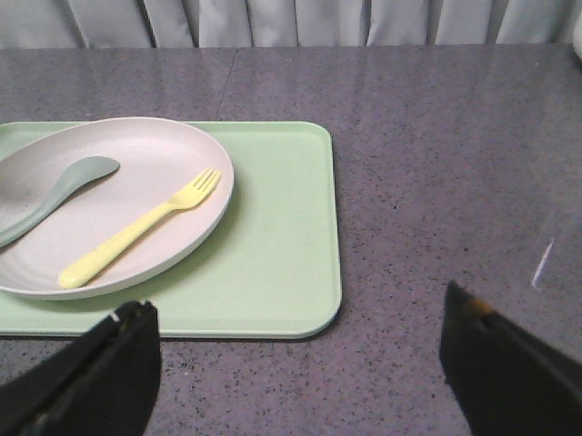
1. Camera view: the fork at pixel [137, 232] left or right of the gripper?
left
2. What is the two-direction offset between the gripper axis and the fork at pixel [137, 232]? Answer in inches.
left: 5.1 and down: 3.1
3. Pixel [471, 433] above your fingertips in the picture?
no
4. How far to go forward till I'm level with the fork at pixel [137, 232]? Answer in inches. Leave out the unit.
9.6
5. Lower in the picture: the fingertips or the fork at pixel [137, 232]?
the fingertips
